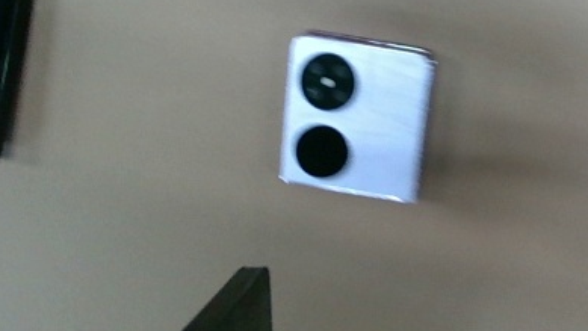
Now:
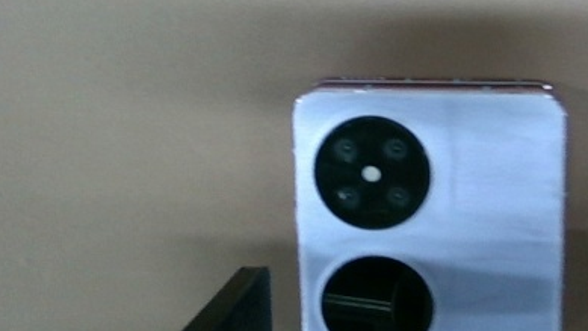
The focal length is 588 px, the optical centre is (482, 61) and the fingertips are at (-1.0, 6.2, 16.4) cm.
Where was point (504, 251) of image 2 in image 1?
[389, 132]
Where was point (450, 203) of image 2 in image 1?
[364, 103]
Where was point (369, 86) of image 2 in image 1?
[333, 38]
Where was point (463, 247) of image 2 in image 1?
[369, 126]
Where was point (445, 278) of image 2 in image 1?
[358, 141]
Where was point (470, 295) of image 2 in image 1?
[369, 151]
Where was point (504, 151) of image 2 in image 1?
[395, 81]
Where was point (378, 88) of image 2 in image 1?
[337, 39]
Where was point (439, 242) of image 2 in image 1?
[357, 122]
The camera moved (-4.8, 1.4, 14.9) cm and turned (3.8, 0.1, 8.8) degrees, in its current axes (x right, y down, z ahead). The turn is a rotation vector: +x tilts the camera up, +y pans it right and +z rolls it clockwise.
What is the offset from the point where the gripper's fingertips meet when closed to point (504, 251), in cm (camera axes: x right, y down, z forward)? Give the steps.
Same point in image 1: (389, 132)
Lens distortion: small
Corrected for the turn = (389, 132) rotated by (-3.8, -0.1, -8.8) degrees = (402, 186)
Parallax in x = 402 - 504 = -102 px
Pixels from centre = 402 - 482 = -80 px
Depth = (focal length × move right - pixels from centre × move ahead) / parallax = (588 × (-4.8) - (-80) × 14.9) / (-102) = (-2822.4 - (-1192)) / (-102) = -1630.4 / (-102) = 16.0 cm
Right of the camera = (x - centre x) × depth / focal length = (504 - 482) × 16.0 / 588 = 0.6 cm
Down from the camera = (y - centre y) × depth / focal length = (251 - 61) × 16.0 / 588 = 5.2 cm
From the fingertips = (right, down, depth) - fingertips = (0.6, 5.2, 16.0) - (-1.0, 6.2, 16.4) = (1.6, -1.0, -0.4) cm
If I closed now, would that point be between the fingertips? maybe
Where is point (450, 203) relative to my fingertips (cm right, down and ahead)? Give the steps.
Same point in image 1: (364, 103)
Lens distortion: small
Corrected for the turn = (364, 103) rotated by (-3.8, -0.1, -8.8) degrees = (373, 160)
Parallax in x = 373 - 450 = -77 px
Pixels from centre = 373 - 482 = -109 px
Depth = (focal length × move right - pixels from centre × move ahead) / parallax = (588 × (-4.8) - (-109) × 14.9) / (-77) = (-2822.4 - (-1624.1)) / (-77) = -1198.3 / (-77) = 15.6 cm
Right of the camera = (x - centre x) × depth / focal length = (450 - 482) × 15.6 / 588 = -0.8 cm
Down from the camera = (y - centre y) × depth / focal length = (203 - 61) × 15.6 / 588 = 3.8 cm
From the fingertips = (right, down, depth) - fingertips = (-0.8, 3.8, 15.6) - (-1.0, 6.2, 16.4) = (0.2, -2.4, -0.8) cm
If I closed now, would that point be between the fingertips? no
